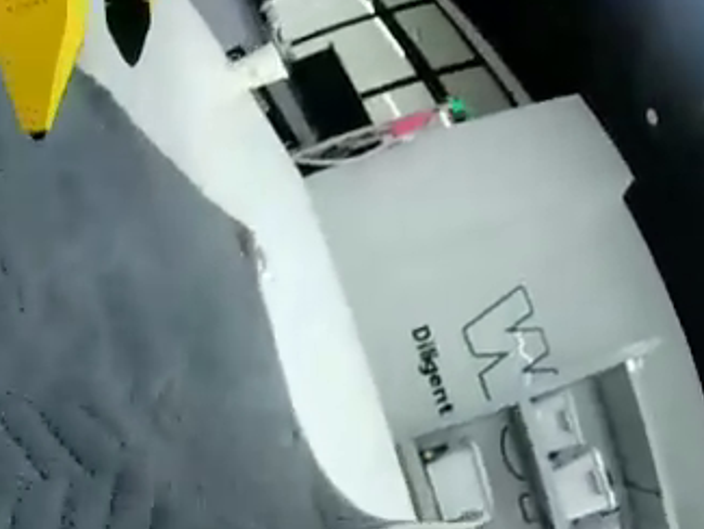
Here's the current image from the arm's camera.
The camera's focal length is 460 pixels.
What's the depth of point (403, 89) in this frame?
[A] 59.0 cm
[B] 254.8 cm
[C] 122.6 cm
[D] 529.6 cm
B
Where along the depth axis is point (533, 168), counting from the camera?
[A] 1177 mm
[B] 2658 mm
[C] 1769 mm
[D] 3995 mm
C
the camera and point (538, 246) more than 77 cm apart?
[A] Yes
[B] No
A
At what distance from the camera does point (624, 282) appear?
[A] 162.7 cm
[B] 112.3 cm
A
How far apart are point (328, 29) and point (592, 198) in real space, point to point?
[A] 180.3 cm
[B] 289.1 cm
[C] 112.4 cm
A
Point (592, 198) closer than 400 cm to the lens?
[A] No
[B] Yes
B
